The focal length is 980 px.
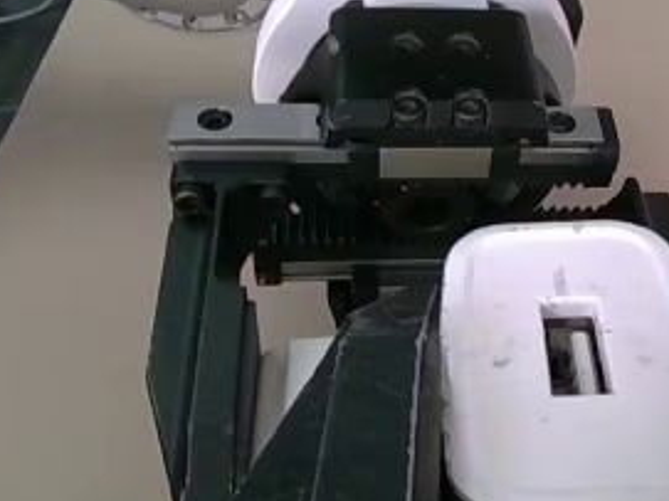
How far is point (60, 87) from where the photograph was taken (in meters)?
0.34

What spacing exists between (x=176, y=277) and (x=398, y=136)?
0.131ft

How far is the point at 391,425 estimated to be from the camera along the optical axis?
0.07 meters

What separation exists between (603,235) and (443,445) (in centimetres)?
3.0

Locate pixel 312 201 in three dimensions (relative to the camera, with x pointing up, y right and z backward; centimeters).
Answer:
(0.8, -0.3, -16.3)

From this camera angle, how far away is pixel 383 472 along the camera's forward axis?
0.211 feet

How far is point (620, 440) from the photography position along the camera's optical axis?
0.07 m

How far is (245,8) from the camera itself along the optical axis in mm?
260

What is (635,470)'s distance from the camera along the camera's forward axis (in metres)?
0.07

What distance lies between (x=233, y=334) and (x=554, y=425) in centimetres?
7.8

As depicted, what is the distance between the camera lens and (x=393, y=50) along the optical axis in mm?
160

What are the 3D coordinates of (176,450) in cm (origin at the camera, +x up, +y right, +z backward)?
(-2.6, -2.0, -13.2)

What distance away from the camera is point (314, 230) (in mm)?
167

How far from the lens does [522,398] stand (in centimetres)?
7.5

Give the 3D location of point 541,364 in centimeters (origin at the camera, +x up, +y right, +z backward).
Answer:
(-0.9, 1.7, -7.7)
